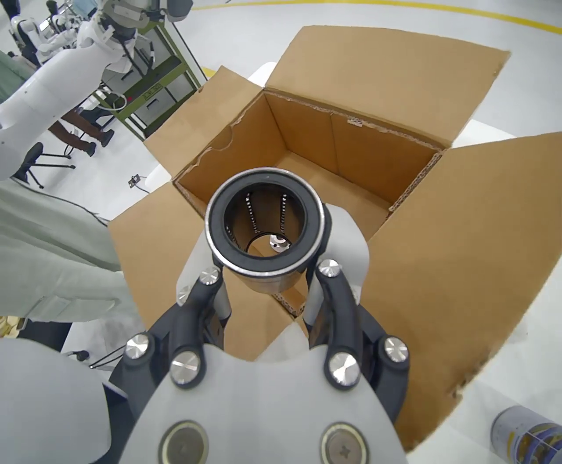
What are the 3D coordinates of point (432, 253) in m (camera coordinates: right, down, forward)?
(0.118, 0.023, 0.146)

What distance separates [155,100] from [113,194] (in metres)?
0.918

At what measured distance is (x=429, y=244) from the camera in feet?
0.502

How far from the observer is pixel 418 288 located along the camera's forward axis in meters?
0.139

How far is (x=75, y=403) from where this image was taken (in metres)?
0.259

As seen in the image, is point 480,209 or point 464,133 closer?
point 480,209

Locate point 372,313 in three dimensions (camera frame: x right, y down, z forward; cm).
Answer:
(7.6, 6.8, 15.3)

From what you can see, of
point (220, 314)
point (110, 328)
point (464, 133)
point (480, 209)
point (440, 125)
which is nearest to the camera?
point (220, 314)

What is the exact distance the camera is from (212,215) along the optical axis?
0.092 meters

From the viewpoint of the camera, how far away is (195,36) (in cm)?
279.5

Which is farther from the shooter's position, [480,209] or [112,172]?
[112,172]

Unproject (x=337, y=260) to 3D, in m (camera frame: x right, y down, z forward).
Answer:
(0.028, 0.016, 0.089)

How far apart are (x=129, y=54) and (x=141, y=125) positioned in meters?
1.749

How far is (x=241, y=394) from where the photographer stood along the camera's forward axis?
5.2 centimetres

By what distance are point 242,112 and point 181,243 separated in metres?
0.247

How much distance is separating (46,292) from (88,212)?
0.825 feet

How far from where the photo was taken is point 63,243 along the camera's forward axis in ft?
1.831

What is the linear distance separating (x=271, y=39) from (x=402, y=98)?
261.0cm

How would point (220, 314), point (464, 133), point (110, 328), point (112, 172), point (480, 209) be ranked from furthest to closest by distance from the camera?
point (112, 172), point (110, 328), point (464, 133), point (480, 209), point (220, 314)

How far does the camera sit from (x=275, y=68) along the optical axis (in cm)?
35.4

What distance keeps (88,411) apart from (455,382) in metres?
0.438

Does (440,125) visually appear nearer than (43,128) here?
Yes

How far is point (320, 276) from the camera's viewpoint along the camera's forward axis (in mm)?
83
